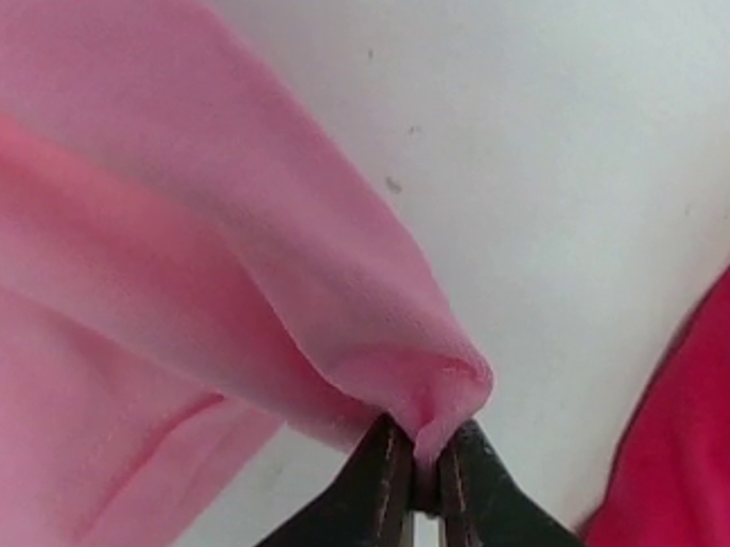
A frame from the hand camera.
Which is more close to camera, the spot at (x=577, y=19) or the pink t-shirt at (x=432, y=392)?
the pink t-shirt at (x=432, y=392)
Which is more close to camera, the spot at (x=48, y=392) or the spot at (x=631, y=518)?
the spot at (x=48, y=392)
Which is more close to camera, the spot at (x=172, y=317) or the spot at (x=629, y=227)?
the spot at (x=172, y=317)
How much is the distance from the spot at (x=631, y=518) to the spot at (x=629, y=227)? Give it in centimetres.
approximately 7.7 cm
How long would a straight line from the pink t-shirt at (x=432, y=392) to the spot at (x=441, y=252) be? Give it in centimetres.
approximately 4.6 cm
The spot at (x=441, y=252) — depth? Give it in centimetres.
approximately 18.3 cm
